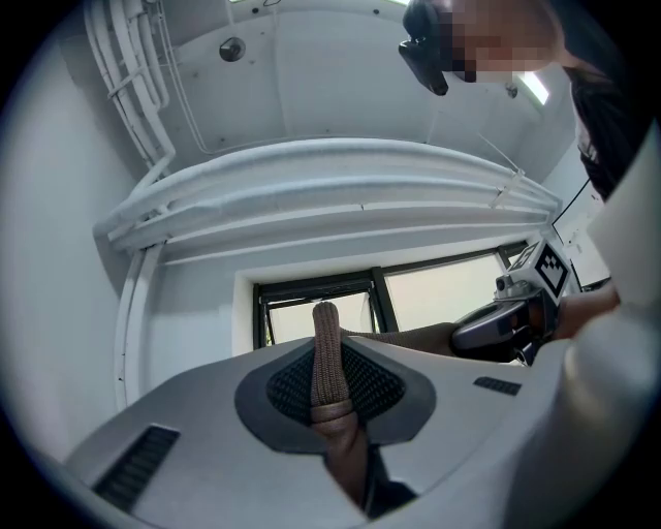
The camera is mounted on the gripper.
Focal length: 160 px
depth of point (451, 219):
43 in
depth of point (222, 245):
39 in
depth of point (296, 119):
52 in
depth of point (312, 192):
29 in
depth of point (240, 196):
27 in
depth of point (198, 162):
49 in
